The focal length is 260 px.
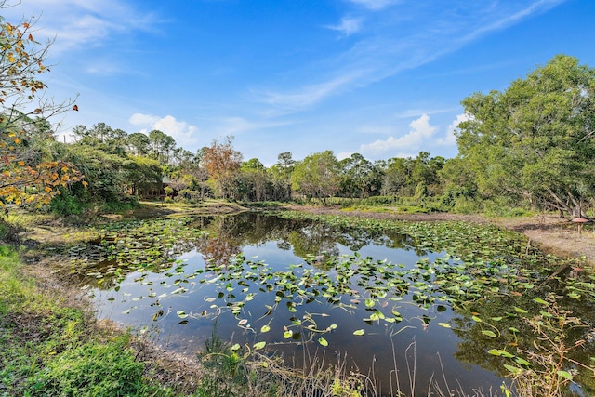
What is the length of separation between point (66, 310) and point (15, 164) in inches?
96.4

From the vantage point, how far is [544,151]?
13055mm

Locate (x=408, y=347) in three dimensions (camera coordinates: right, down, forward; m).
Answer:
(1.81, 2.43, 4.26)

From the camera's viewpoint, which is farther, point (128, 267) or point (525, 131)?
point (525, 131)

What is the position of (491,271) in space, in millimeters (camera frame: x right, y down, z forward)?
(5865, 2222, 7902)

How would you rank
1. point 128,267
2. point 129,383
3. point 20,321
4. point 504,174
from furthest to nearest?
1. point 504,174
2. point 128,267
3. point 20,321
4. point 129,383

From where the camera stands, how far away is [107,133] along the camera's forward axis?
2082 inches

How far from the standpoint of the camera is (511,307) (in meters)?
5.58

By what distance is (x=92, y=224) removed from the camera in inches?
562

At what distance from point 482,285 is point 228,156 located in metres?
33.7

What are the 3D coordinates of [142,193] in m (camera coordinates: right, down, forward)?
(-19.56, -0.59, 33.00)

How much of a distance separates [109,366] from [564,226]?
21.1 metres

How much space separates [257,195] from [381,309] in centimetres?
3879

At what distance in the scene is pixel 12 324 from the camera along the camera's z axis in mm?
3537

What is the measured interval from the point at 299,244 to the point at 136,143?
5093cm

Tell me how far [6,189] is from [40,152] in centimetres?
89

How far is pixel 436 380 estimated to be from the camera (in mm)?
3594

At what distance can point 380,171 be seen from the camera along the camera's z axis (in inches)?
2004

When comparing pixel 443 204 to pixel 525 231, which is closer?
pixel 525 231

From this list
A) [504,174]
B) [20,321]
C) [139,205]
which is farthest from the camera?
[139,205]

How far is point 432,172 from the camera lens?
4584 cm

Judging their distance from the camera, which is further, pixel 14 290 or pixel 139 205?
pixel 139 205

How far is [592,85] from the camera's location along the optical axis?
1212cm
